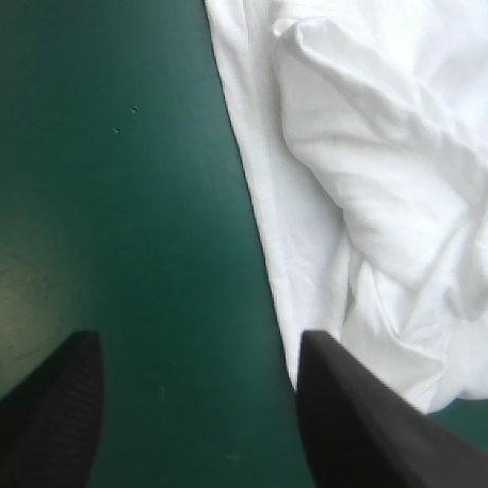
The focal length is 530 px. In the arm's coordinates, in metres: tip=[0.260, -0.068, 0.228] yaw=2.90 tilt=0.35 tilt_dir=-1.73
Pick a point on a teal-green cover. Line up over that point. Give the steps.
Teal-green cover: at (21, 160)
Where the gripper would land: (209, 284)
Gap right in the image ≈ -0.096 m
Gap up in the image ≈ 0.067 m
Image right, in the arm's axes = (cos(yaw), sin(yaw)) = (cos(2.90), sin(2.90)) = (-0.971, 0.239)
Image up, in the arm's axes = (-sin(yaw), cos(yaw)) = (-0.239, -0.971)
Move = gap right · image right + gap up · image up = -0.096 · (-0.971, 0.239) + 0.067 · (-0.239, -0.971) = (0.077, -0.088) m
New position = tip + move = (0.260, -0.068) + (0.077, -0.088) = (0.337, -0.156) m
Distance to move = √(0.077² + (-0.088)²) = 0.117 m
Lined up before moving (within 0.02 m)? 0.117 ≥ 0.02, so no
